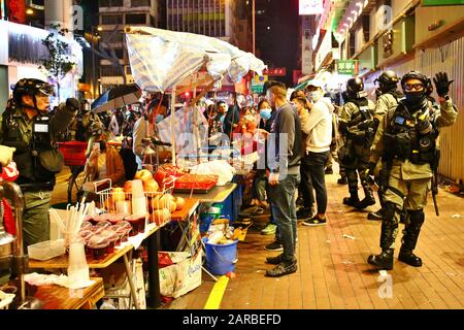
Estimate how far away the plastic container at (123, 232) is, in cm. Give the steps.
Endpoints: (119, 221), (119, 244)
True span ≈ 19.0 cm
Span in the image = 244 - 221 = 23 px
Focal length ≈ 470 px
Distance from the camera = focal length * true span / span in the image = 470 * 19.0 / 23 = 388.3 cm
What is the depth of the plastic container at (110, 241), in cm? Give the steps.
Endpoints: (104, 229), (113, 252)
True span ≈ 18.1 cm
Span in the image = sqrt((113 - 104)^2 + (252 - 229)^2) = 25 px
Distance from the camera = focal length * true span / span in the image = 470 * 18.1 / 25 = 340.3 cm
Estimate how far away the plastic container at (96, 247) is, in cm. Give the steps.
Endpoints: (97, 235), (97, 259)
True span ≈ 18.3 cm
Span in the image = 259 - 235 = 24 px
Distance from the camera = focal length * true span / span in the image = 470 * 18.3 / 24 = 358.4 cm
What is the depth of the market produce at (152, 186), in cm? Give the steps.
Endpoints: (143, 185), (158, 185)
True span ≈ 16.4 cm
Span in the image = 158 - 143 = 15 px
Distance from the camera = focal length * true span / span in the image = 470 * 16.4 / 15 = 513.9 cm
